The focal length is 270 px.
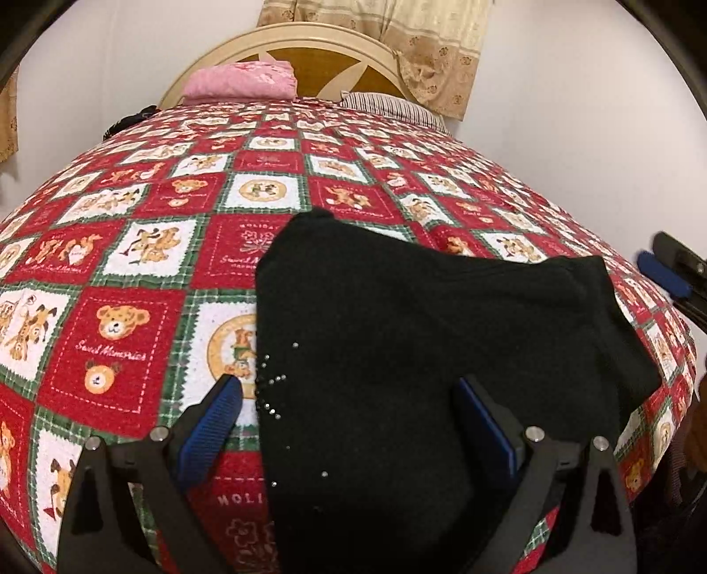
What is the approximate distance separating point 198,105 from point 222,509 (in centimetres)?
140.9

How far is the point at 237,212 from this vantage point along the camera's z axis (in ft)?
0.730

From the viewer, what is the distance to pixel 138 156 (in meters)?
0.320

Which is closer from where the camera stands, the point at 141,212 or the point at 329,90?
the point at 141,212

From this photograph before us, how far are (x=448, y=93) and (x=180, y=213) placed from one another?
1.950 metres

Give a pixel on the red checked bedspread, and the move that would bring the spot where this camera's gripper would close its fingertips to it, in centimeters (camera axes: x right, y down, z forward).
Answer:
(133, 265), offset (-15.7, -6.2, 2.4)

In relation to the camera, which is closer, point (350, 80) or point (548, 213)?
point (548, 213)

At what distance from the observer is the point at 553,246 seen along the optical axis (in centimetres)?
28.1

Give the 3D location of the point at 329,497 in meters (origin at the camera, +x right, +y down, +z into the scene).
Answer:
(-0.005, 0.066, 0.074)

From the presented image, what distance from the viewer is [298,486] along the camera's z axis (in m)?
0.077

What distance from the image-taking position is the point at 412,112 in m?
1.188

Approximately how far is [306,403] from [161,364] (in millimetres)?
81

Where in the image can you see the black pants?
(433, 336)

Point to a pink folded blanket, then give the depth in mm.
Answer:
[241,80], 887 mm

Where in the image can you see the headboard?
(309, 49)

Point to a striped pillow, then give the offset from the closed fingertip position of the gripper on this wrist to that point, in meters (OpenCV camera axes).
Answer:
(389, 106), offset (0.239, -1.084, 1.035)

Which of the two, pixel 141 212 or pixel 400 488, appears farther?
pixel 141 212

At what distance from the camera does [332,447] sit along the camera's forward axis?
0.086 m

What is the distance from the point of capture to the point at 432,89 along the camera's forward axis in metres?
1.315

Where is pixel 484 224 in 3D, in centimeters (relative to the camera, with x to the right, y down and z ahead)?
(17.5, -9.7, 29.8)

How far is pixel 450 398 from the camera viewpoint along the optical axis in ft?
0.345

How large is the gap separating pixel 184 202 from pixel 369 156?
0.338 meters
